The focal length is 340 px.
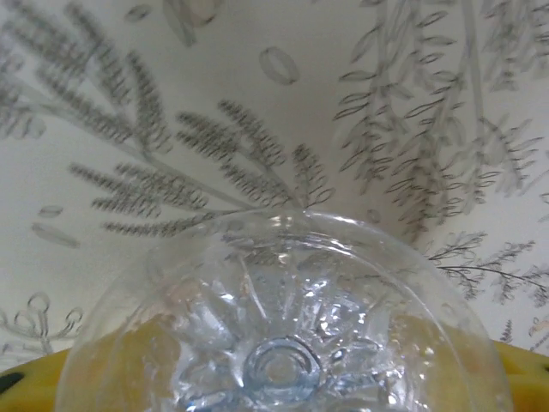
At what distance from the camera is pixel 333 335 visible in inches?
3.01

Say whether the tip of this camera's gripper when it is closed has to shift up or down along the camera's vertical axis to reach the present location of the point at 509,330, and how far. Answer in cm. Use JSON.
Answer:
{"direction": "down", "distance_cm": 2.3}

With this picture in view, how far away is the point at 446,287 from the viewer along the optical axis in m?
0.119

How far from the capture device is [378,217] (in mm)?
90

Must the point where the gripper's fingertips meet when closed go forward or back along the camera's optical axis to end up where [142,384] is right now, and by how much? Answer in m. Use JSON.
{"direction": "back", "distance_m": 0.025}

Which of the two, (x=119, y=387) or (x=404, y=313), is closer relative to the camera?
(x=119, y=387)

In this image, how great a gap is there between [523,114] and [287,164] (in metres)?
0.061

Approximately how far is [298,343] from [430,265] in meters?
0.058

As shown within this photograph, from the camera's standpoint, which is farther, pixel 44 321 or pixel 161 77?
pixel 44 321

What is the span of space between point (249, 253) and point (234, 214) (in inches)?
0.42

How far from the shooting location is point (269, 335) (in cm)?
7.5

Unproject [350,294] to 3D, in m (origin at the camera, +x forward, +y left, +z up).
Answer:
(0.080, -0.018, -0.021)

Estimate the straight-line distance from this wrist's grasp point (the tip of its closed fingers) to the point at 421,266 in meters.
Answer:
0.050

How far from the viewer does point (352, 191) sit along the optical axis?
0.271 ft

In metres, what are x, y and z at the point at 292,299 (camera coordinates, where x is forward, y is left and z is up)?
(0.078, -0.004, -0.022)

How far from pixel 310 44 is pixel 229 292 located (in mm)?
55

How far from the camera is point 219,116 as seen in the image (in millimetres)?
64

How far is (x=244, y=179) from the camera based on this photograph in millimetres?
73

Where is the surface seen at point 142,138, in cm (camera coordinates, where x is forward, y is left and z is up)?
(6.2, 2.5, 1.3)

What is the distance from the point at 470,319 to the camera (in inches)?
5.25

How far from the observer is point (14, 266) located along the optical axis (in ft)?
0.231

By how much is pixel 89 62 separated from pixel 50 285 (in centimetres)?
5.2

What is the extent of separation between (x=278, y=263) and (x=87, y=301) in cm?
4.8

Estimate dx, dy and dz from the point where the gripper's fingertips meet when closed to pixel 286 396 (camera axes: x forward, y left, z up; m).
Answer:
(-0.022, -0.001, -0.005)

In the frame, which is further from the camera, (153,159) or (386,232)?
(386,232)
